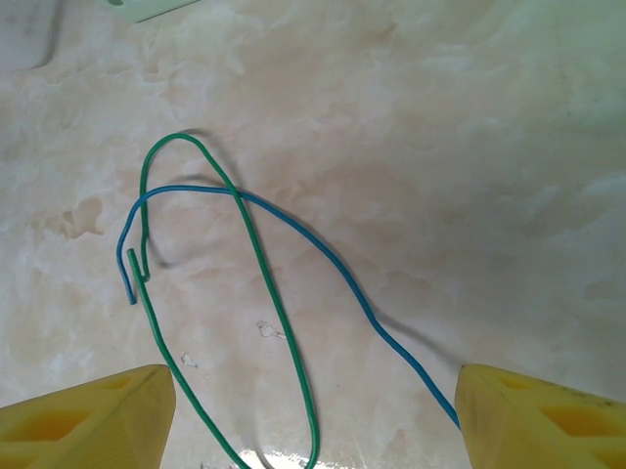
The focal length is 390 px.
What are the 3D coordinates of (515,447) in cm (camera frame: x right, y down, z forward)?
(3.6, 3.7, 6.8)

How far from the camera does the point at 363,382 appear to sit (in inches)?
6.44

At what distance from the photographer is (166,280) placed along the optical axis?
8.54 inches

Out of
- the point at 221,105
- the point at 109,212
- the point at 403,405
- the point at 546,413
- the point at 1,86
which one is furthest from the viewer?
the point at 1,86

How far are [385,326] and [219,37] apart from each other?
0.19 m

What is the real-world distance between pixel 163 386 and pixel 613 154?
6.50 inches

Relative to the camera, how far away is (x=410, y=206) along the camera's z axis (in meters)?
0.17

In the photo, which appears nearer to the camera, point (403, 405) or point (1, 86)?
point (403, 405)

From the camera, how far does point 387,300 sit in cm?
16.4

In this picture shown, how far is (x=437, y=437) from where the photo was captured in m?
0.15

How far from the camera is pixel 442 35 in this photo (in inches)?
6.73

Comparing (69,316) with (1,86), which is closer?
(69,316)

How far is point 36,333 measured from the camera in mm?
258

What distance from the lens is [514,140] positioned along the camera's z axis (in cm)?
15.3

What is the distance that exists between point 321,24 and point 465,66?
0.08 meters

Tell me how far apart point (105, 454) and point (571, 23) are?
7.96 inches

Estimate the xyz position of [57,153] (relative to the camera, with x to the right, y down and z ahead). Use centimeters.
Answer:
(-18.7, -6.2, 27.8)

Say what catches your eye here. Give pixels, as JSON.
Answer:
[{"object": "green cable", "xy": [265, 275]}]
